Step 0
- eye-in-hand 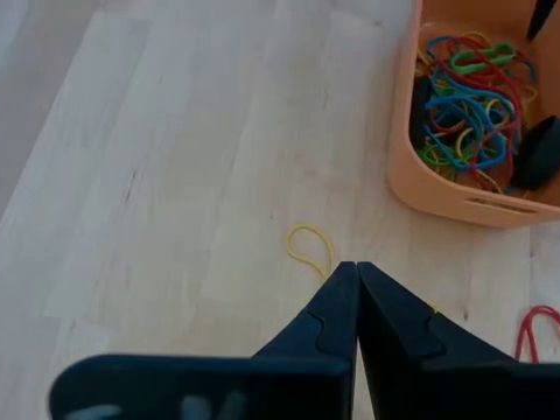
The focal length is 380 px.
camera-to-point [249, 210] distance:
11 inches
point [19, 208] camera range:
10 inches
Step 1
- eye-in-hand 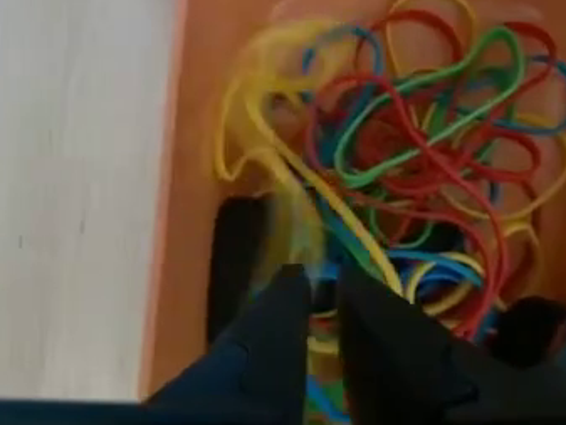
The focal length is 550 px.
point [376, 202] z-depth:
7 inches
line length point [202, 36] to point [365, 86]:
3 inches
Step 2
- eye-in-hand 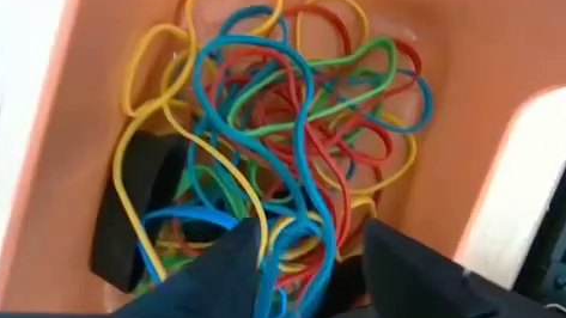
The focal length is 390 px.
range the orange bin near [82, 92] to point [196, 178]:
2 inches
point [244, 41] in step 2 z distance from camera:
6 inches
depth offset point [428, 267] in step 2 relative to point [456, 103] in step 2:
-3 inches
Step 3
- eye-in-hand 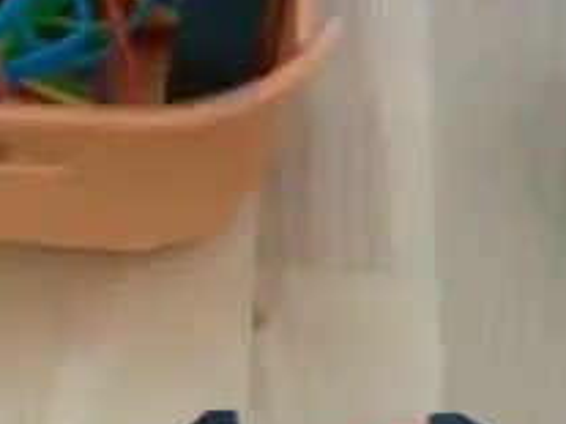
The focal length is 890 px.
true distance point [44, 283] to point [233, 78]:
3 inches
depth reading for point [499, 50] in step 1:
7 inches
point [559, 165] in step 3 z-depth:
10 inches
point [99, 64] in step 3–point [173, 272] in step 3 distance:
2 inches
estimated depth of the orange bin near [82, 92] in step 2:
4 inches
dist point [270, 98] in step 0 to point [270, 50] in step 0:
2 inches
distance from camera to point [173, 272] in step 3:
9 inches
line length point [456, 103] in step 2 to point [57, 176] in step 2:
6 inches
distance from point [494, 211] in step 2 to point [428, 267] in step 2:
6 inches
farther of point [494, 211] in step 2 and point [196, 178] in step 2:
Point [494, 211] in step 2
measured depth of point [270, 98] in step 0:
12 inches
